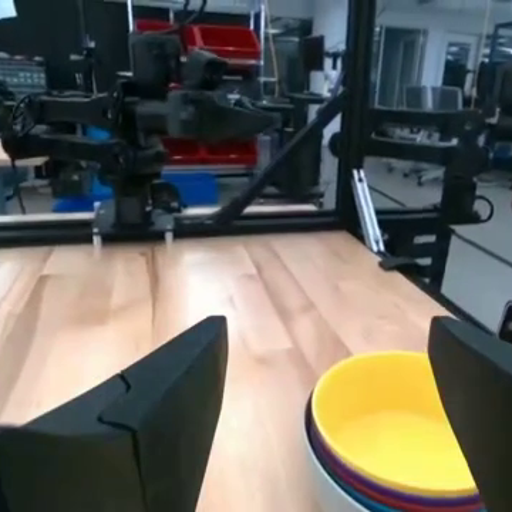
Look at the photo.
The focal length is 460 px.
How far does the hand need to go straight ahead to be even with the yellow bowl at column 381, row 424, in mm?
156

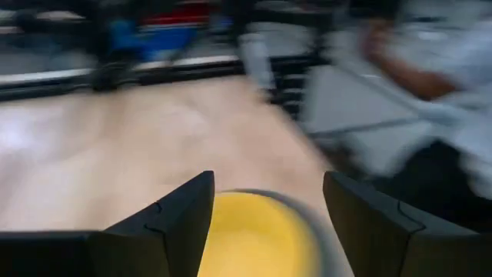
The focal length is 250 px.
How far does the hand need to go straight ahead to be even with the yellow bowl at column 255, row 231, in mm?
118

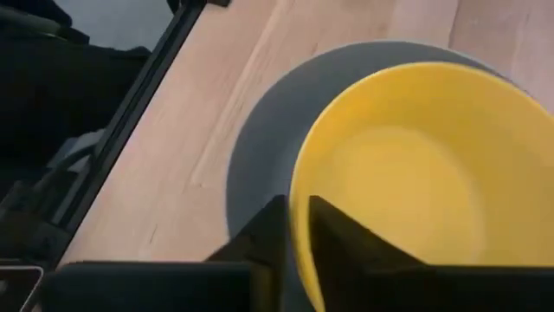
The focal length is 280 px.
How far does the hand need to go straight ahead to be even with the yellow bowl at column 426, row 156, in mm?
40

